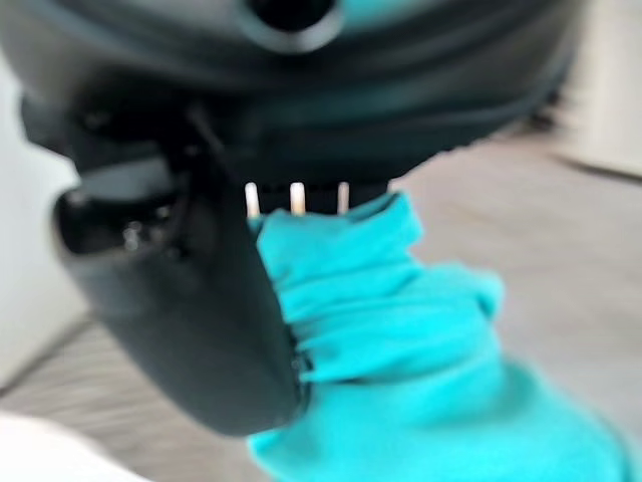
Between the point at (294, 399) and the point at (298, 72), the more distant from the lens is the point at (294, 399).
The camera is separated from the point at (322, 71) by 6.3 centimetres.
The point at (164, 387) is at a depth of 8.2 centimetres.
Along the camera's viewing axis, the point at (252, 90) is 6.5 centimetres out.
